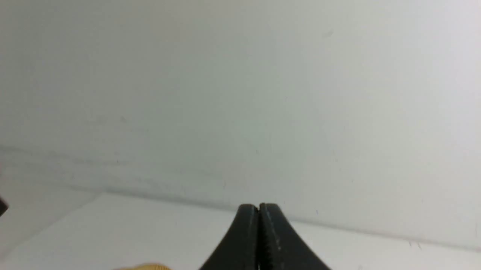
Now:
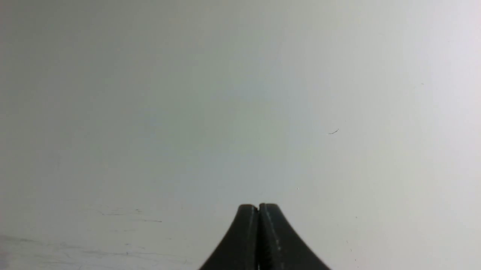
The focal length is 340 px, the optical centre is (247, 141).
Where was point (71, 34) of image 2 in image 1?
out of view
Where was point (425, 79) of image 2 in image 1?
out of view
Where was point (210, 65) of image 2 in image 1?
out of view
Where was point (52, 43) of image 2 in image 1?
out of view
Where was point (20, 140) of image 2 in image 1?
out of view
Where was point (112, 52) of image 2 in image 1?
out of view
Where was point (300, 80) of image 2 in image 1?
out of view
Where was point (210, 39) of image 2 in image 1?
out of view
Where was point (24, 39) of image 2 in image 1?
out of view
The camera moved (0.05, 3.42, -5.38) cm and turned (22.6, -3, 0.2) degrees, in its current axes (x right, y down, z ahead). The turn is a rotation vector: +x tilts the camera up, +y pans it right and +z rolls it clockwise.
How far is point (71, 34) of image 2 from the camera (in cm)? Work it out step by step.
Match in image 1: out of view, so can't triangulate
Depth by eye: about 34.9 cm
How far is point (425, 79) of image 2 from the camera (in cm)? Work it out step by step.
Match in image 1: out of view, so can't triangulate
Depth by eye: about 33.2 cm
